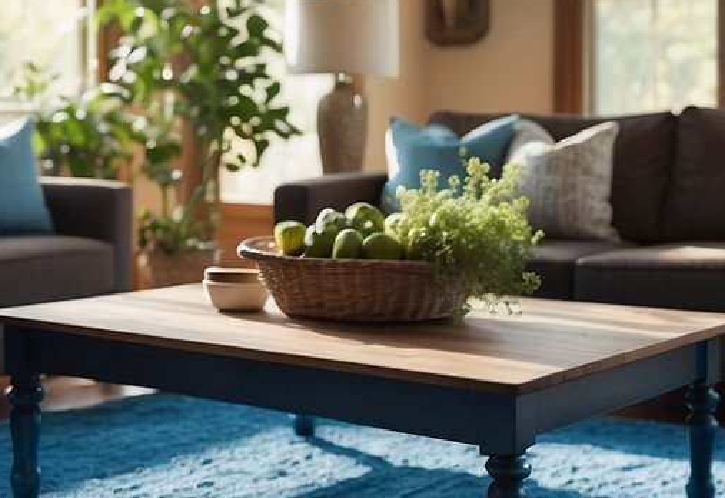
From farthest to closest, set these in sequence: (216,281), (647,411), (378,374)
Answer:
(647,411) → (216,281) → (378,374)

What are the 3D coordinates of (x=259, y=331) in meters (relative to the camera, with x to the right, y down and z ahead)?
(-0.21, 0.17, 3.20)

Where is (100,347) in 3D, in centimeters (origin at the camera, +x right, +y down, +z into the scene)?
(-55, 21, 328)

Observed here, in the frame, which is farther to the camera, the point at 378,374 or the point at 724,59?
the point at 724,59

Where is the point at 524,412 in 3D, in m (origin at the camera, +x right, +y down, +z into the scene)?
(0.27, 0.28, 2.69)

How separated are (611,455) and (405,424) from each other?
4.60 ft

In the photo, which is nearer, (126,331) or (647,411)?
(126,331)

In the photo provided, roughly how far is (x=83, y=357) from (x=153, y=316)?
18cm

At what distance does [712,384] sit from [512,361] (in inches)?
30.4

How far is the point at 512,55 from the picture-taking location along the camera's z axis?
668 centimetres

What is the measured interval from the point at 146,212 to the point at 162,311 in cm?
261

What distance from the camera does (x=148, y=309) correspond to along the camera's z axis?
351 cm

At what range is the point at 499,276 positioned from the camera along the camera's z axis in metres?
3.16

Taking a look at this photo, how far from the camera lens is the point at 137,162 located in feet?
22.1

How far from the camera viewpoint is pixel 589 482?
3746mm

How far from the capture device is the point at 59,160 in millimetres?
6137

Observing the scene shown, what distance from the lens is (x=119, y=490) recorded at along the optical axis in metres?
3.62

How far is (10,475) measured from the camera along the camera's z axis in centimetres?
363

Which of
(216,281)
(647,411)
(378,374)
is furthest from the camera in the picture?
(647,411)

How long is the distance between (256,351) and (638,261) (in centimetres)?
202

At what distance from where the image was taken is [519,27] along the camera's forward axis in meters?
6.65

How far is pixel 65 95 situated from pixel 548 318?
3.57 m
